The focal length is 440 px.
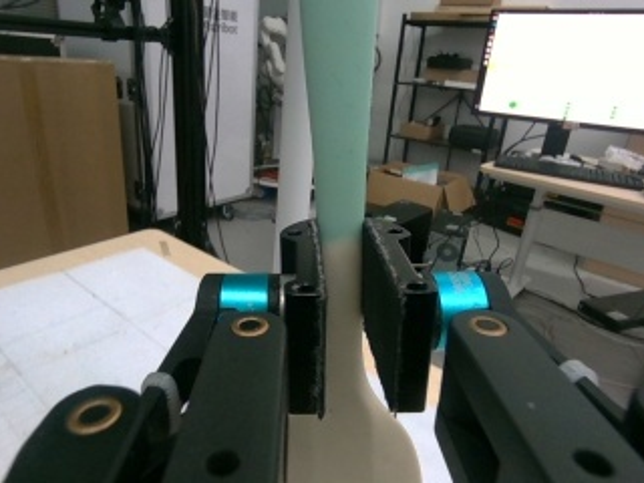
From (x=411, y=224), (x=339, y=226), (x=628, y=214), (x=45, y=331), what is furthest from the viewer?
(x=628, y=214)

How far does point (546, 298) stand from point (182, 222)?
5.482 ft

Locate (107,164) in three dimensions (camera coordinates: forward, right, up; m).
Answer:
(2.047, -1.037, 0.375)

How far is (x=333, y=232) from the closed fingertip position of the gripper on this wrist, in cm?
1.8

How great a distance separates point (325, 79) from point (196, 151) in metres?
1.49

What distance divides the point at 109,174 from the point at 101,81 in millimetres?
428

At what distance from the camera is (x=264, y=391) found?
5.5 cm

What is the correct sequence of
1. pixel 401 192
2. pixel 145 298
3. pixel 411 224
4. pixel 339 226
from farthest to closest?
pixel 401 192
pixel 411 224
pixel 145 298
pixel 339 226

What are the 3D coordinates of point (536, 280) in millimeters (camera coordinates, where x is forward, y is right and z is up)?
(2273, 1078, -198)

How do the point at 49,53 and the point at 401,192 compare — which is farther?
the point at 401,192

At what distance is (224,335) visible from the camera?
0.215 feet

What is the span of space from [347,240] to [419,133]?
130.22 inches

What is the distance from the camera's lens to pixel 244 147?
9.137 feet

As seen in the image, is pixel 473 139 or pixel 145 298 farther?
pixel 473 139

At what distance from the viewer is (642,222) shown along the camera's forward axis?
2198 millimetres

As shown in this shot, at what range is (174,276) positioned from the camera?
641mm

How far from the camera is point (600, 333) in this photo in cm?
186.2

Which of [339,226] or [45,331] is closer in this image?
[339,226]

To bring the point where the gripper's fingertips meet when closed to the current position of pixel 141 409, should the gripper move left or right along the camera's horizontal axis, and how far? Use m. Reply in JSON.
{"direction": "left", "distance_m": 0.024}

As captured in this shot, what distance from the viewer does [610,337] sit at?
72.32 inches

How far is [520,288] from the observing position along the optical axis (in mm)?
2053

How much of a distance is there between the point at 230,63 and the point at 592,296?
2.24 meters

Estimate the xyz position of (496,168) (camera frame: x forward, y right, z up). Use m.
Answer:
(1.547, 0.598, 0.254)

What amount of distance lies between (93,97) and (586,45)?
1952 mm

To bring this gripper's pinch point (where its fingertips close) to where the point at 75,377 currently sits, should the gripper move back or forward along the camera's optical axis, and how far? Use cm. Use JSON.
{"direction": "forward", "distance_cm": 31.9}

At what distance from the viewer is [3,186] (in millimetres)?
1691

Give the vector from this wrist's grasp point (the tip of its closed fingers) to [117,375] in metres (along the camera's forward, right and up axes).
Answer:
(0.327, -0.214, -0.132)
